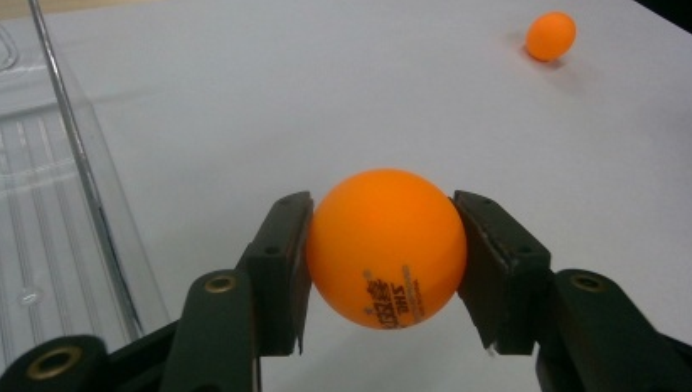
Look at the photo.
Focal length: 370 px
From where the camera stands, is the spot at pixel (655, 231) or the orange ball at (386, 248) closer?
the orange ball at (386, 248)
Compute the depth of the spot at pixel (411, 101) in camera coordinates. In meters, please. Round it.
0.28 meters
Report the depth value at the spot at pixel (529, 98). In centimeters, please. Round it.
31 centimeters
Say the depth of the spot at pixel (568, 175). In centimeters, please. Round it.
26 centimeters
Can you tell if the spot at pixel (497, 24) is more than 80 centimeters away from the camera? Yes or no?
no
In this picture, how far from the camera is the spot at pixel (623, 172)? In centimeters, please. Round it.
27 centimeters
